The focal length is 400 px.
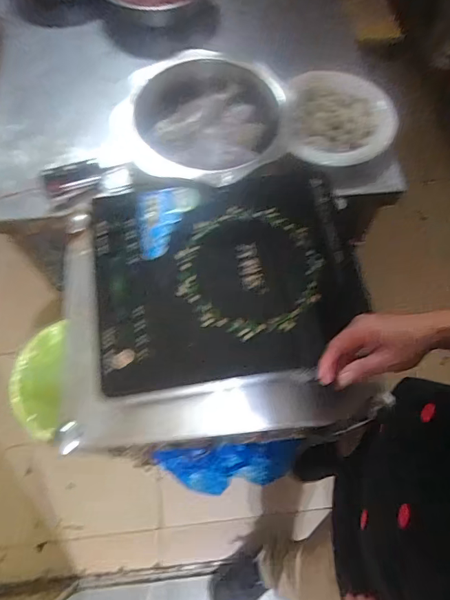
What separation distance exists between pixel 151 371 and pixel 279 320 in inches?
7.38

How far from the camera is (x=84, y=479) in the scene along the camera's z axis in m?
1.27

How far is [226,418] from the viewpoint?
58.8 centimetres

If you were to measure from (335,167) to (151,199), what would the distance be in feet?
1.13

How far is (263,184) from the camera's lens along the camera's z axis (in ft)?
2.16

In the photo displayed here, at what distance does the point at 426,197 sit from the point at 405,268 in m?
0.33

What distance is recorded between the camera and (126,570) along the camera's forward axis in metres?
1.16

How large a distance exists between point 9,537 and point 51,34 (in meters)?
1.32

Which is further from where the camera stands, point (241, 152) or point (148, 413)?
point (241, 152)

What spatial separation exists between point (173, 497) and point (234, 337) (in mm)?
929

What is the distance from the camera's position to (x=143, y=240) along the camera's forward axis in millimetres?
606

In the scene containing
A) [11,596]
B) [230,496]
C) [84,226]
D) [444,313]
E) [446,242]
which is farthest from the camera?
[446,242]

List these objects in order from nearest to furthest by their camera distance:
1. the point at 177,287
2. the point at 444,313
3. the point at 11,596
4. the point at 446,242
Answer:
1. the point at 444,313
2. the point at 177,287
3. the point at 11,596
4. the point at 446,242

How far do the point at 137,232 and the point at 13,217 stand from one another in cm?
24.6

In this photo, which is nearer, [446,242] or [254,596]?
[254,596]

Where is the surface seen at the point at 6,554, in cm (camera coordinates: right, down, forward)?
(-62.9, 73.2, 116.4)

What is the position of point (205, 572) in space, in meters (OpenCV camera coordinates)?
(-0.056, 0.782, 1.158)

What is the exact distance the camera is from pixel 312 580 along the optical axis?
67.6 centimetres

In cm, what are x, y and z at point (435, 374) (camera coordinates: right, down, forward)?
(33.7, 12.0, 64.7)

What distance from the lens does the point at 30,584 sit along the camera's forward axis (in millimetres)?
1106

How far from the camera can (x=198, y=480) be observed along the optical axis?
1125mm

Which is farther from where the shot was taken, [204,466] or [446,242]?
[446,242]

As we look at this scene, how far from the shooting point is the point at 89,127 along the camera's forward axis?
834 mm
